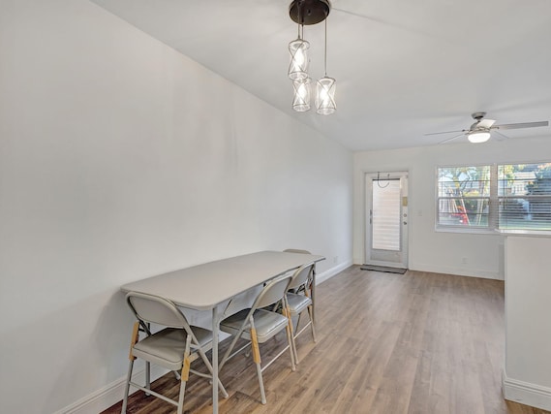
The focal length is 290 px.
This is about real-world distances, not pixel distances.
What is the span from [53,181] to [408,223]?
5.92m

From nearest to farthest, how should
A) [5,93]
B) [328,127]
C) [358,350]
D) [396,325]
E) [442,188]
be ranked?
[5,93]
[358,350]
[396,325]
[328,127]
[442,188]

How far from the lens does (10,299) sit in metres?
1.47

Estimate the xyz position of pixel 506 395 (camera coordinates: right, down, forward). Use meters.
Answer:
(1.61, 1.31, 2.01)

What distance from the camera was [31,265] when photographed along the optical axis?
1.54 metres

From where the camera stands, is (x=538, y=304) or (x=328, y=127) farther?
(x=328, y=127)

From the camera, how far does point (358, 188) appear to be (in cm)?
640

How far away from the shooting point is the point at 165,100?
2252 mm

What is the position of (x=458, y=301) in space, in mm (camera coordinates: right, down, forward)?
(2583, 1324, 4078)

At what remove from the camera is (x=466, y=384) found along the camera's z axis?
7.17ft

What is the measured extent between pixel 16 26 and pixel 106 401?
2.24 m

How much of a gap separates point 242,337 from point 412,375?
1.41 metres

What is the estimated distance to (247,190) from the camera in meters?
3.14

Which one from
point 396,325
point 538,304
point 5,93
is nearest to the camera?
point 5,93

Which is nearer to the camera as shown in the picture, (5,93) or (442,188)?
(5,93)

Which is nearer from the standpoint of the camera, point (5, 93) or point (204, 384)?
point (5, 93)

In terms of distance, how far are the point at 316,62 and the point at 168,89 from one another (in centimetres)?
124

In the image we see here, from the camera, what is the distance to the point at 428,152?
5.73m

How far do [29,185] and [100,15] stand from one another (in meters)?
1.16

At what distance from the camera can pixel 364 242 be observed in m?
6.35

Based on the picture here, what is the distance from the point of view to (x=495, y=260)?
521 cm

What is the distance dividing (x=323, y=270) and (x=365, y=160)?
2.73 m

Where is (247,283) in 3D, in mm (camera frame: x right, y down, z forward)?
(-192, 525, 1983)
